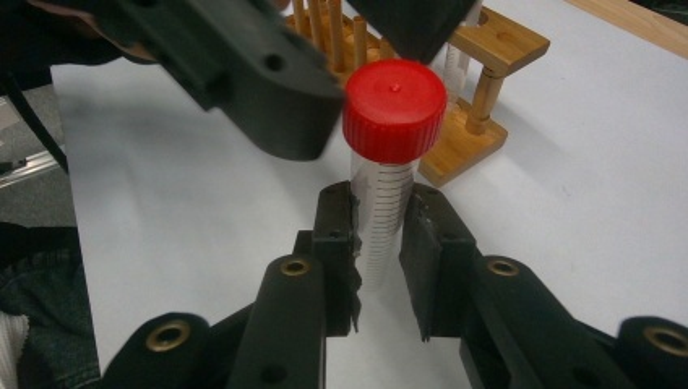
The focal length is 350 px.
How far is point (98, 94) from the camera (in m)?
0.317
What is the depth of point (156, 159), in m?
0.269
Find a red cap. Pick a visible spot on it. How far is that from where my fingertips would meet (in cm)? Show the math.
Where the fingertips would meet: pixel (371, 214), depth ≈ 11.2 cm
Red cap: pixel (395, 88), depth ≈ 5.8 cm
Ahead = object depth - fingertip depth = 5.8 - 11.2 = -5.4 cm
Right of the fingertips ≈ 0.0 cm
Down from the fingertips ≈ -2.4 cm
Distance = sqrt(ahead^2 + right^2 + down^2) = sqrt((-5.4)^2 + 0.0^2 + (-2.4)^2) = 5.9 cm
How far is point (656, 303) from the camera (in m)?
0.194
